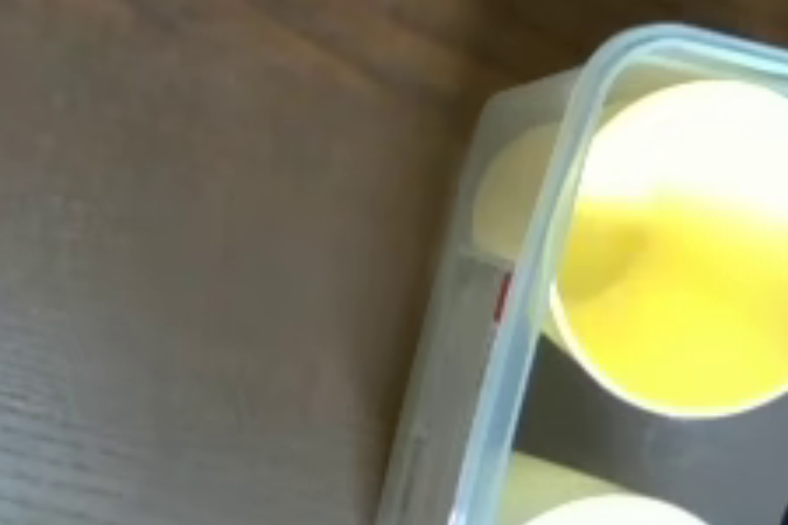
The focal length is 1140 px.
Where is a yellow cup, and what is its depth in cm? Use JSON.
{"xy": [712, 253], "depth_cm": 30.5}
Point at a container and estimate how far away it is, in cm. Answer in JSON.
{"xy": [502, 397], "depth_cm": 24.1}
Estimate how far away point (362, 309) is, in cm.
33.5
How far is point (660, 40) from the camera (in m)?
0.251
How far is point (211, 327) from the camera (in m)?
0.330
